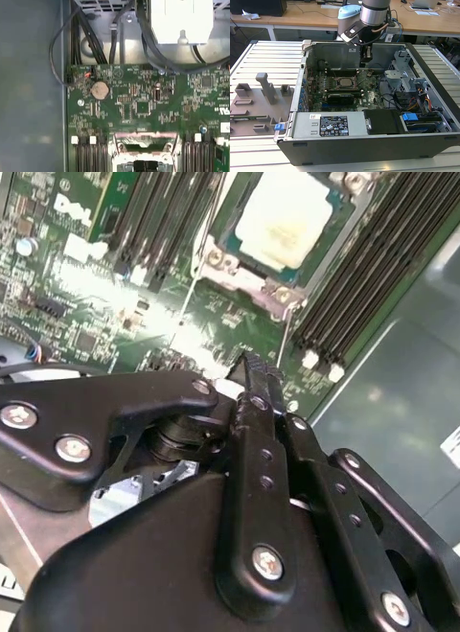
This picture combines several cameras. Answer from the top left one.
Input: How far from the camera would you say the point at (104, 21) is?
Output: 0.270 m
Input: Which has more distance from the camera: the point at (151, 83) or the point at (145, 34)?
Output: The point at (151, 83)
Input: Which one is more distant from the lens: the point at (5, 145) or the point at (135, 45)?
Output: The point at (135, 45)
